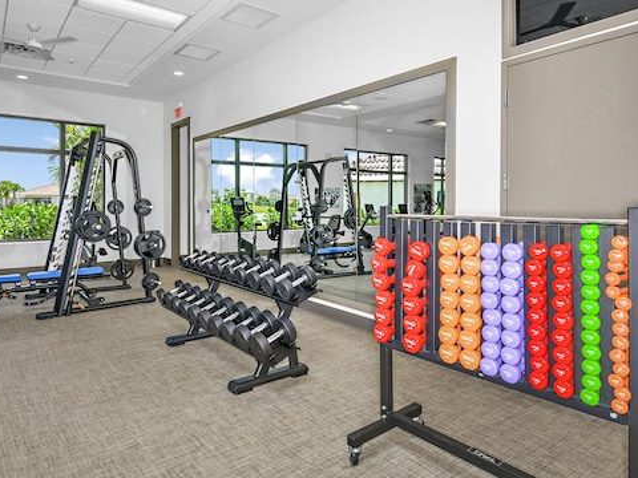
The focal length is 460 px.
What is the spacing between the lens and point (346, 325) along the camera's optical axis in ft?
14.9

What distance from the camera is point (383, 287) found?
7.48 ft

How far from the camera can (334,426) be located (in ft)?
8.15

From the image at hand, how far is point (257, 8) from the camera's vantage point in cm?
460

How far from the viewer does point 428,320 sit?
2189mm

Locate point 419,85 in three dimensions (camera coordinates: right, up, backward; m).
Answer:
(0.83, 1.28, -3.88)

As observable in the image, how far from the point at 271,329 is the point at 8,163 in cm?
686

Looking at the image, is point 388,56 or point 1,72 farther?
point 1,72

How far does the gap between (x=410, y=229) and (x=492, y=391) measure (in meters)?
1.42

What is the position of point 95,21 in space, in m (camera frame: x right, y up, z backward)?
(-2.43, 2.36, -4.92)

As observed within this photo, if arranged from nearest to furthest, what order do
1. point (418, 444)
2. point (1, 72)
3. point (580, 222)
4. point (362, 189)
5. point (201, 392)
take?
point (580, 222)
point (418, 444)
point (201, 392)
point (362, 189)
point (1, 72)

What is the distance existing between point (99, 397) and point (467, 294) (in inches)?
89.6

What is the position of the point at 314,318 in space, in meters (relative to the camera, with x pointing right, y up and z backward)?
(-0.05, -0.84, -4.88)

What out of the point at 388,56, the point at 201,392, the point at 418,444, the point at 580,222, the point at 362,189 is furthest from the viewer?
the point at 362,189

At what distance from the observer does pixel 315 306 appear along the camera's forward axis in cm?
506

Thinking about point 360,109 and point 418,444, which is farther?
point 360,109

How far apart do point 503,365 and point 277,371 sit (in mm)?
1635

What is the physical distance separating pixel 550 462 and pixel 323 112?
379 cm

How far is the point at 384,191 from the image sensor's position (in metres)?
4.61

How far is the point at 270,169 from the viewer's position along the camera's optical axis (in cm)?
600

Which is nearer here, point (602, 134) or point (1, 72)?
point (602, 134)

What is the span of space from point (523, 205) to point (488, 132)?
58 cm

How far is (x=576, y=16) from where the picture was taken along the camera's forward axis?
9.48 ft
